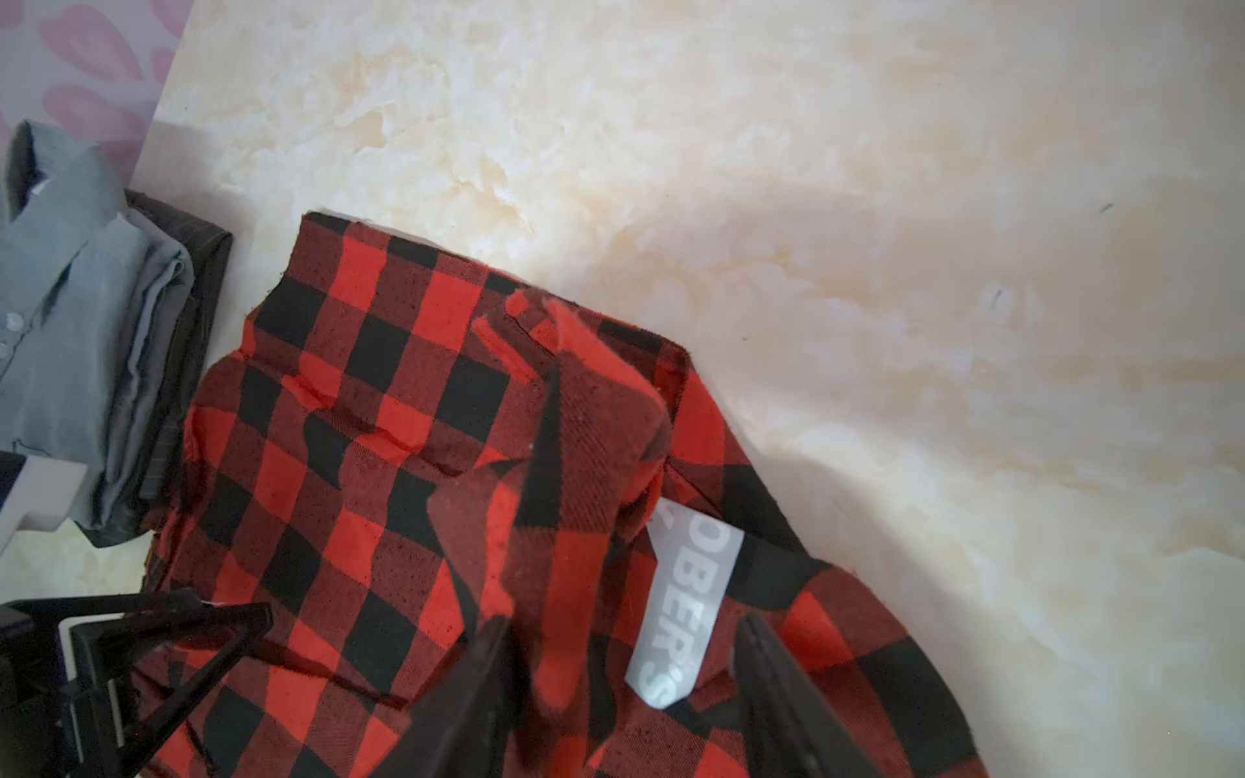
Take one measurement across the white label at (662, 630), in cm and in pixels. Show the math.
Physical span ≈ 8.1 cm
Endpoints: (640, 697), (702, 513)
Span in pixels = √((702 - 640)² + (697 - 513)²) = 194 px
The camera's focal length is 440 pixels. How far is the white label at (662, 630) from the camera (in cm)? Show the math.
Depth = focal length · physical span / span in pixels = 440 · 8.1 / 194 = 18.4 cm
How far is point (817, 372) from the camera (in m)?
0.196
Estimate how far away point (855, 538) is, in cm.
18.5
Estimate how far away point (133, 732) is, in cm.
19.1
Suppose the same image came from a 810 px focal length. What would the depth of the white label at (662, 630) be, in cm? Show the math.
Depth = focal length · physical span / span in pixels = 810 · 8.1 / 194 = 33.8 cm
